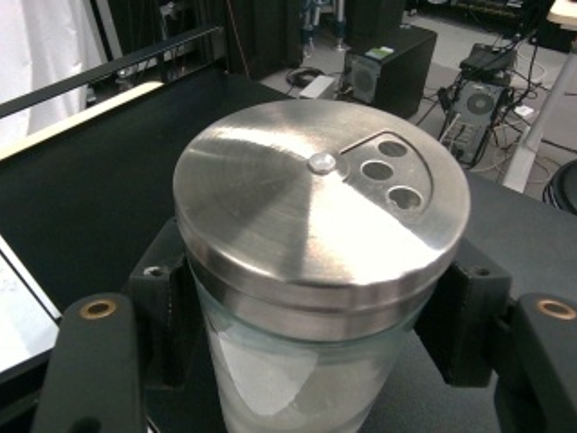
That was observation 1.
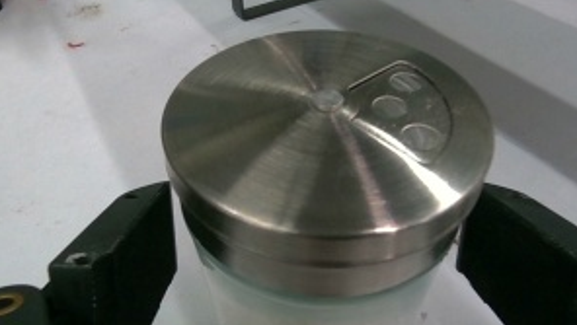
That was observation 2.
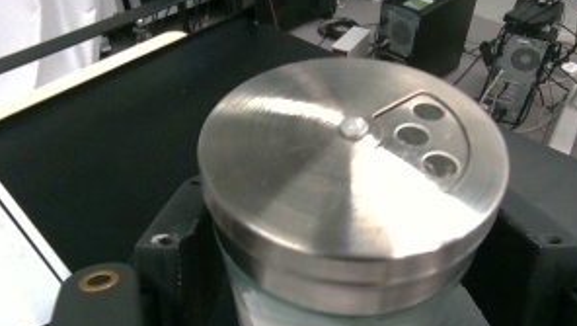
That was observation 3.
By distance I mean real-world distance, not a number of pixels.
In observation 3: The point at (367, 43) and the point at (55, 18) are 1174 millimeters apart.
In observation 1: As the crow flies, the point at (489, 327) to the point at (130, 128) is 245 millimeters.
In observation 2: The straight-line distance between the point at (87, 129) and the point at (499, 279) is 205 millimeters.
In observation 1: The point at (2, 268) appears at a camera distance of 354 millimeters.
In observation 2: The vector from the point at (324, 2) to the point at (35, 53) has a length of 205 millimeters.
